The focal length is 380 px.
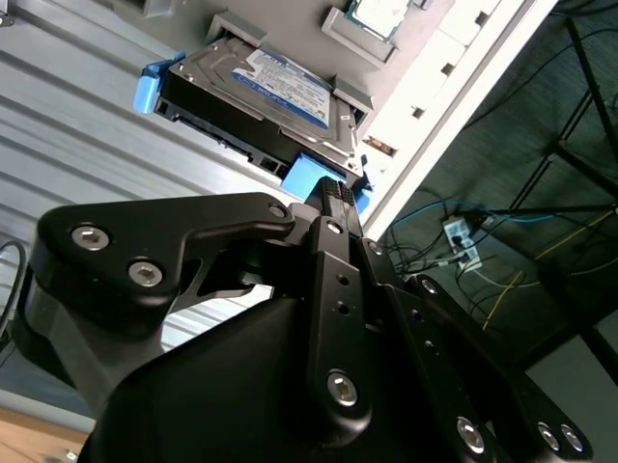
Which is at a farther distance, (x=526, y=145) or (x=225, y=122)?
(x=526, y=145)

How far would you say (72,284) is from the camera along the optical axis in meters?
0.067

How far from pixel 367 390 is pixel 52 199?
42.0cm

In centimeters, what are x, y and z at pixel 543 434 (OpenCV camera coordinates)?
(4.8, 4.2, 7.7)

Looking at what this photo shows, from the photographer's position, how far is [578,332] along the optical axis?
1169mm

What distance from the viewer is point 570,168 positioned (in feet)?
3.861

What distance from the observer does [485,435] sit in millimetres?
68

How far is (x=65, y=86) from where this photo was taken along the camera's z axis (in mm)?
323

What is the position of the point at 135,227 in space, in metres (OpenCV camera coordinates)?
(-0.036, -0.001, 0.081)

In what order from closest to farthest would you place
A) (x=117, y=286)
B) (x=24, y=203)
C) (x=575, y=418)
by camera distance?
(x=117, y=286)
(x=24, y=203)
(x=575, y=418)

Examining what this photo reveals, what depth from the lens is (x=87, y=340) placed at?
0.067 metres

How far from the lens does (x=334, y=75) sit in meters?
0.300

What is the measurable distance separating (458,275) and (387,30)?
1.314 metres

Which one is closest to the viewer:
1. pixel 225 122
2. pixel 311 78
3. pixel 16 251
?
pixel 225 122

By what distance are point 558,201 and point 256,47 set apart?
4.253 ft

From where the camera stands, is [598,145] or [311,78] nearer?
[311,78]

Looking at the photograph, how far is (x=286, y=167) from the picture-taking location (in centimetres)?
18.6

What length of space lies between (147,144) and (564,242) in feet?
4.652

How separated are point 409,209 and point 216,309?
3.243 feet

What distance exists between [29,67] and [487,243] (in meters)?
1.326

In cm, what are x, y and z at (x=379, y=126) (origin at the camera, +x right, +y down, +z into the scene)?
(6.2, -8.9, 32.8)

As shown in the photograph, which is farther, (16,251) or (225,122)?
(16,251)

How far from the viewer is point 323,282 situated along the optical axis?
0.295 feet
